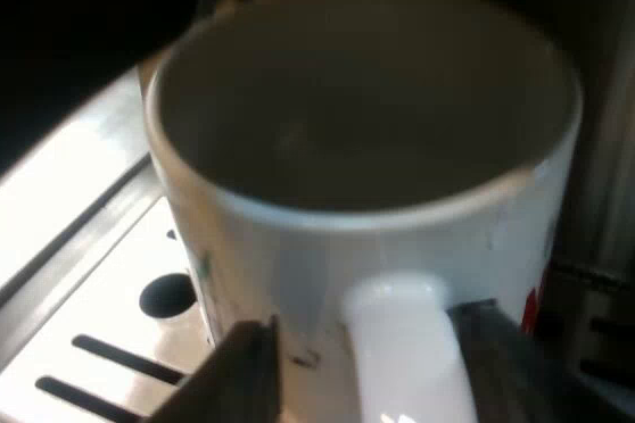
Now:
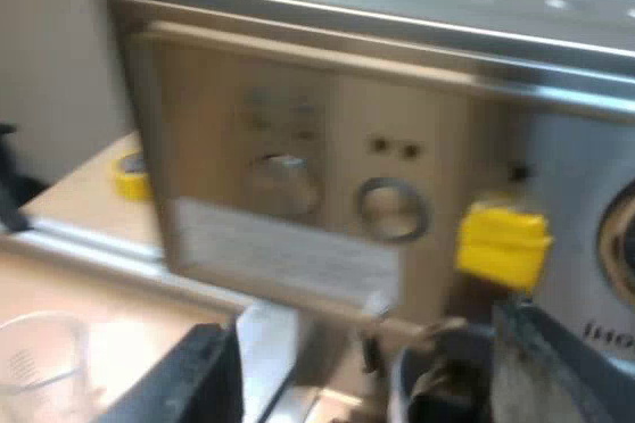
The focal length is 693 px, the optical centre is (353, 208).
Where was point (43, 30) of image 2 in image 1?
out of view
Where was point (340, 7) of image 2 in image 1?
out of view
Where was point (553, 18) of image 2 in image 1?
out of view
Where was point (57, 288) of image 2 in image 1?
out of view
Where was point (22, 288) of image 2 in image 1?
out of view
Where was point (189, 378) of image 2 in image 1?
on the gripper
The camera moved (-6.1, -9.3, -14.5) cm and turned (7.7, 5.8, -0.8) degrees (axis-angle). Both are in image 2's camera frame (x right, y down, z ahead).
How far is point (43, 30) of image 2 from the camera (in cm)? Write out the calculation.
In image 1: out of view, so can't triangulate
Estimated depth ≈ 104.8 cm
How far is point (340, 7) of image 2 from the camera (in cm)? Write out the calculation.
In image 1: out of view, so can't triangulate
Estimated depth ≈ 17.1 cm
